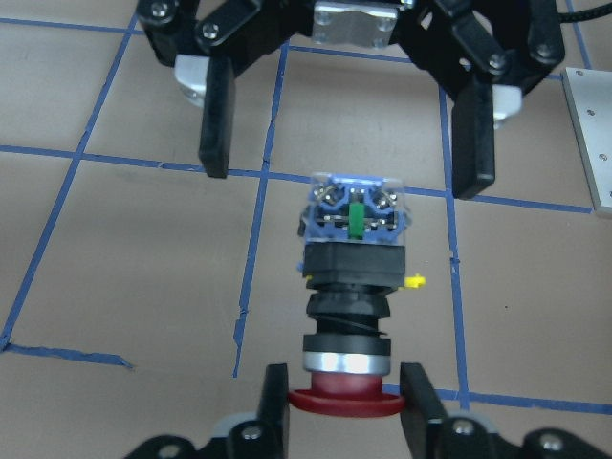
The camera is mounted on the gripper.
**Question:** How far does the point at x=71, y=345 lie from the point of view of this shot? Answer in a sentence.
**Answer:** I'd say 0.458 meters.

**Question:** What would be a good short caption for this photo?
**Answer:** Robot grippers around a red-ended mechanical part

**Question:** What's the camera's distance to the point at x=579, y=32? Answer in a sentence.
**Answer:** It's roughly 0.736 meters from the lens.

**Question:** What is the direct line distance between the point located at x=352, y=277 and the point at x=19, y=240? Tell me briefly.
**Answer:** Straight line: 0.509 meters.

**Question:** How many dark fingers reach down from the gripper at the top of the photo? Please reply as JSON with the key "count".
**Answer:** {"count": 2}

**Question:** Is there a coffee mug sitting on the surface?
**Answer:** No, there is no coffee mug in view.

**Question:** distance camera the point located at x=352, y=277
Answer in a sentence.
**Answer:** Its depth is about 0.135 meters.

